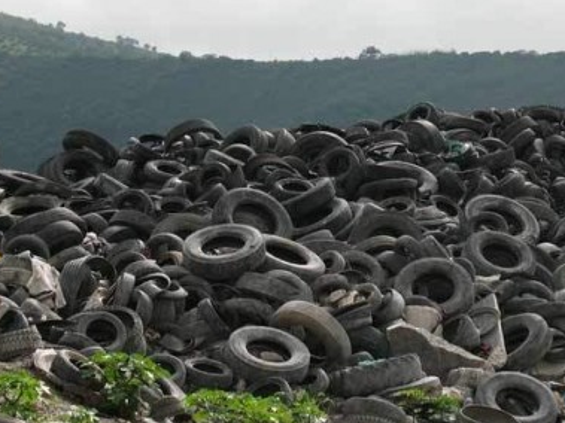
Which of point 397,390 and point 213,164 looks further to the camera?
point 213,164

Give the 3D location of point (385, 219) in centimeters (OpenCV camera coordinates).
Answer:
(165, 13, 2114)

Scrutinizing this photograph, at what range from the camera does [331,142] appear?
2737 centimetres

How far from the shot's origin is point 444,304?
17.9m

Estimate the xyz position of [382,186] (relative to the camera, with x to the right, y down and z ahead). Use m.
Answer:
(1.82, -0.45, 24.03)

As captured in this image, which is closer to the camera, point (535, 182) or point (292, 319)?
point (292, 319)

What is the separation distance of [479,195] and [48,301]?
29.5 ft

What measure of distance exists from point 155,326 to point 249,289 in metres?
1.44

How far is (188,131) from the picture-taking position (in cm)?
3007

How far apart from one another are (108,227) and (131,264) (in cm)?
372

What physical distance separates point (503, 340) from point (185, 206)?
7476 mm

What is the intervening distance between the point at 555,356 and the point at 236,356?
14.6ft

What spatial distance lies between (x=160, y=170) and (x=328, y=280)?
937 cm

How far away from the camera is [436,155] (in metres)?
27.0

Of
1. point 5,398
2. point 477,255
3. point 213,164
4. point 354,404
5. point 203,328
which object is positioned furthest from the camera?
point 213,164

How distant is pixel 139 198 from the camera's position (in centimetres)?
2331

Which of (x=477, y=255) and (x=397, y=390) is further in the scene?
(x=477, y=255)

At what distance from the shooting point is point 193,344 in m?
16.7

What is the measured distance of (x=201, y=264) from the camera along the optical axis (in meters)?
17.9

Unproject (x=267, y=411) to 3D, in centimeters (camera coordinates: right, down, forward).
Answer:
(-13, 170, 1120)

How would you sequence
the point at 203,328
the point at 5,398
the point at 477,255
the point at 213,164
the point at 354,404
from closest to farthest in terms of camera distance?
1. the point at 5,398
2. the point at 354,404
3. the point at 203,328
4. the point at 477,255
5. the point at 213,164

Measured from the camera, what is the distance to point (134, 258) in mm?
19058

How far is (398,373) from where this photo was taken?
15.3 m
